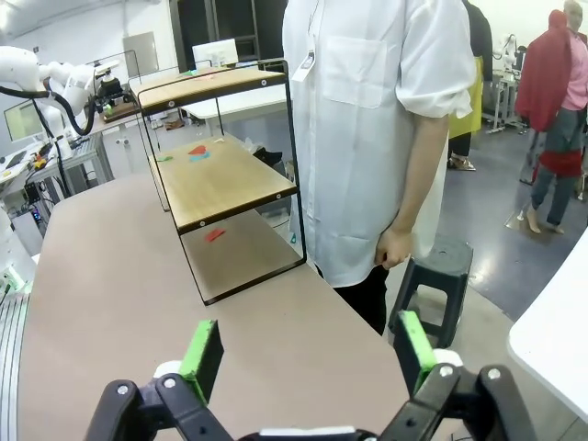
The surface at (246,263) lies at roughly 0.64 m from the camera.
The depth of the surface at (505,263) is 1.66 m.
Measured from the camera, the surface at (508,121) is 3.68 m away.
The segment joining the surface at (508,121) and the surface at (518,146) has a length of 0.80 m.
The vector from the surface at (246,263) to the surface at (348,227) has a length of 0.24 m.
The surface at (244,367) sits 0.44 m from the camera.
